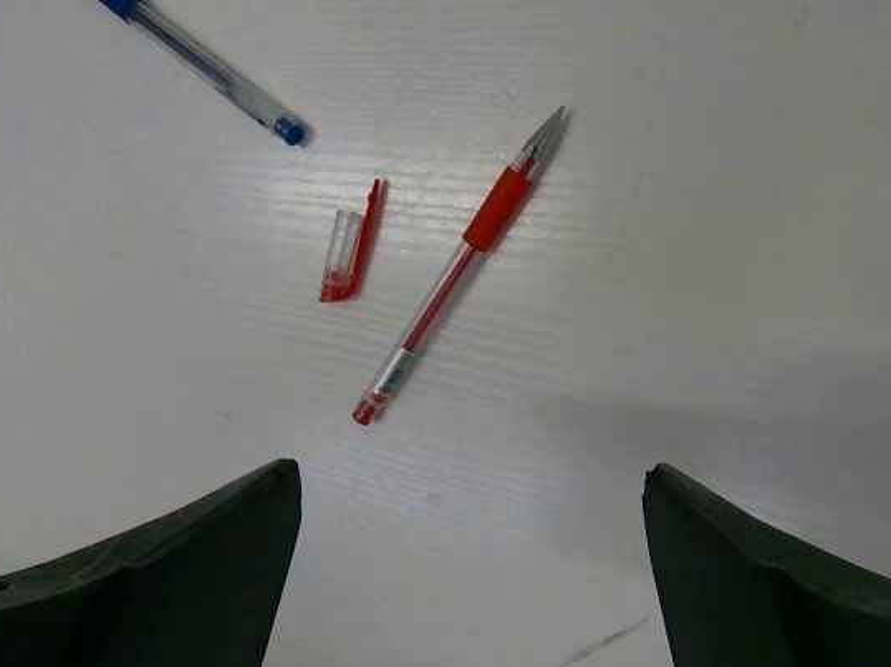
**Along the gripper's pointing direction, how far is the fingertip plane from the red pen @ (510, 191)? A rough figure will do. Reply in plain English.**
Approx. 4 inches.

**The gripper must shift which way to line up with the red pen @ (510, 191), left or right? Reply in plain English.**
Right.

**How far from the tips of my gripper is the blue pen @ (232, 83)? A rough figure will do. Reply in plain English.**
My estimate: 7 inches.

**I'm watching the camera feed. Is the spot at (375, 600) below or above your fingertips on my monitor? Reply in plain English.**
The spot at (375, 600) appears below the fingertips in the 2D image.

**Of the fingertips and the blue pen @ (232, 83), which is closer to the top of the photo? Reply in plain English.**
The blue pen @ (232, 83) is closer to the top edge than the fingertips.

